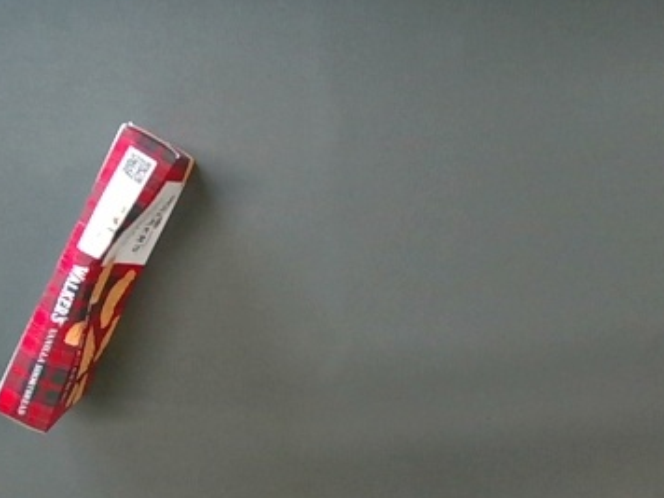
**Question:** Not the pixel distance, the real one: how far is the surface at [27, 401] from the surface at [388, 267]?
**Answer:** around 28.3 centimeters

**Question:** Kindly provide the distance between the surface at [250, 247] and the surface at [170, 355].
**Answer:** around 10.7 centimeters

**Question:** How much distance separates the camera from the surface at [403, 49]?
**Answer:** around 56.4 centimeters

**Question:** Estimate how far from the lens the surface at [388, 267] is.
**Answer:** around 57.0 centimeters

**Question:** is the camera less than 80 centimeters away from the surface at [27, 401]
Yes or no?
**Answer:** yes

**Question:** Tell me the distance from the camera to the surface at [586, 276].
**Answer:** around 58.1 centimeters

